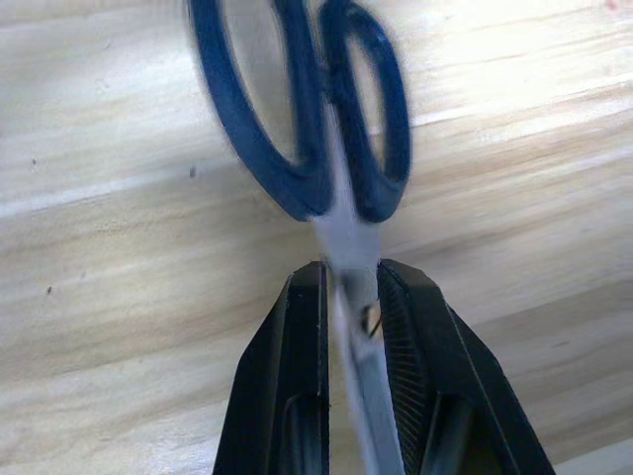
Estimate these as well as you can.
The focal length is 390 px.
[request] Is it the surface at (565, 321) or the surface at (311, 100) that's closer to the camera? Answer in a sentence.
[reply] When the surface at (565, 321) and the surface at (311, 100) are compared by distance to the camera, the closer is the surface at (311, 100).
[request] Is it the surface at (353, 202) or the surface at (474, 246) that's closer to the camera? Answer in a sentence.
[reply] When the surface at (353, 202) and the surface at (474, 246) are compared by distance to the camera, the closer is the surface at (353, 202).
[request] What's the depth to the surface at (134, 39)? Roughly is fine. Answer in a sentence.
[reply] Along the camera's viewing axis, the surface at (134, 39) is 0.14 m out.
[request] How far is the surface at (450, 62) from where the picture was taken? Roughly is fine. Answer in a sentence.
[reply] The distance from the camera to the surface at (450, 62) is 0.16 m.
